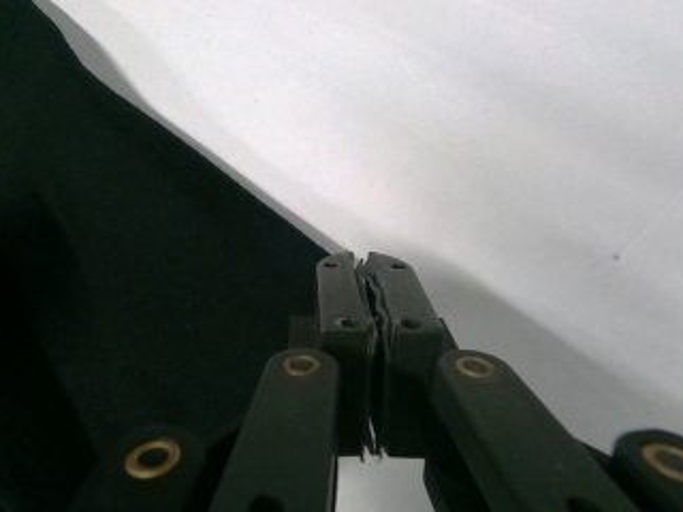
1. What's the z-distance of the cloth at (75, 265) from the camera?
13.7cm
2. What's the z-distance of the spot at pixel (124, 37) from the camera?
18.1cm
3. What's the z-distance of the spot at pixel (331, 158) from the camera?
13.6cm
